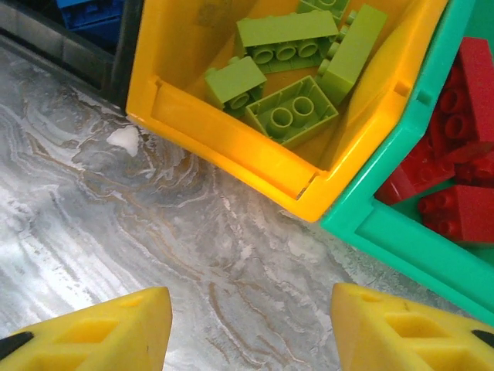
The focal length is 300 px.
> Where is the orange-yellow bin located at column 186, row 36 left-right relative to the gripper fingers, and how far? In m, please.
0.033 m left
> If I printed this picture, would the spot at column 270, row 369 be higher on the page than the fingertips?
no
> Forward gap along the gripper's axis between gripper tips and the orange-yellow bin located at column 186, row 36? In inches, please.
4.3 in
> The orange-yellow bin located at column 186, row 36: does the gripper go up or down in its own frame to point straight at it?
up
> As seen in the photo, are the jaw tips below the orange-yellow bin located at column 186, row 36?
yes
